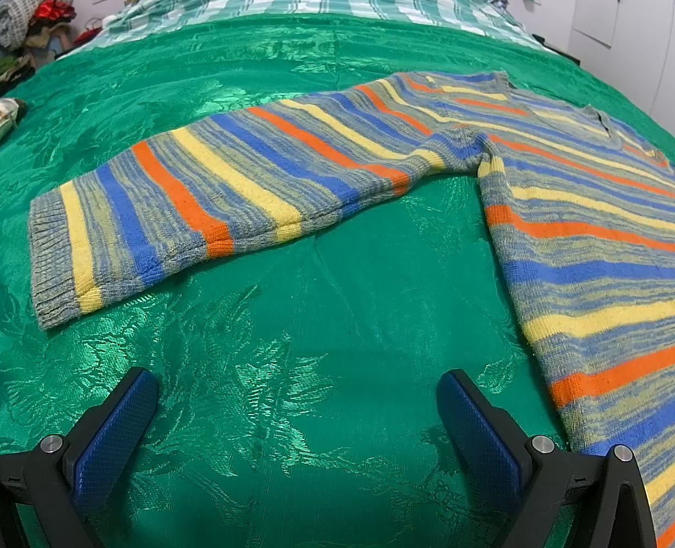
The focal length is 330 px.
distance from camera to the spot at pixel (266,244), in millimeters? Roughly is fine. 123 mm.
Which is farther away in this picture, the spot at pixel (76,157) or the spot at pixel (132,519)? The spot at pixel (76,157).
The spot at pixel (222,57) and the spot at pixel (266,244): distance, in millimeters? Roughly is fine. 307 mm.
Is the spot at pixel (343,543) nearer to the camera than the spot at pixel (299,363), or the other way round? The spot at pixel (343,543).
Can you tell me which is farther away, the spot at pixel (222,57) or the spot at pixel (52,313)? The spot at pixel (222,57).
